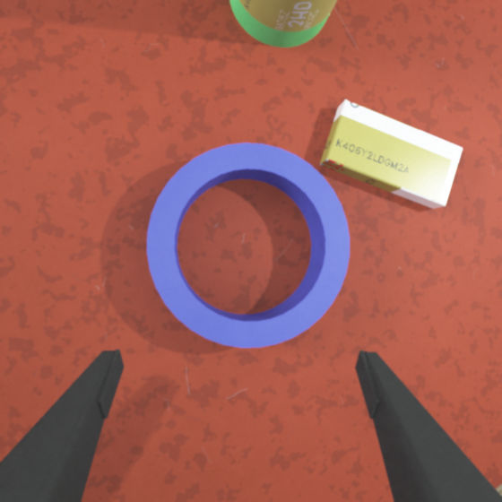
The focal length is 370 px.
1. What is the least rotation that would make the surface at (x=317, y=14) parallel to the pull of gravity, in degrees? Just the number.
1
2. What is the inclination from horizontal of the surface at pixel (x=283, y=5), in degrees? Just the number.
90
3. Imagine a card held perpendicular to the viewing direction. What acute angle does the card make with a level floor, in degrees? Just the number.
8
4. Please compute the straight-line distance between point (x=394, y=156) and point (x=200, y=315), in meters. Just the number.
0.138
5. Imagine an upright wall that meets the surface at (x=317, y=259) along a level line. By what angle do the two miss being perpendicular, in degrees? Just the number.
90
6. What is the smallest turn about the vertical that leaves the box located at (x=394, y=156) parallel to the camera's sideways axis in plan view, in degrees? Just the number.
19
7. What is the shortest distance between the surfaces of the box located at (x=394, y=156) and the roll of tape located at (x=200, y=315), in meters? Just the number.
0.013
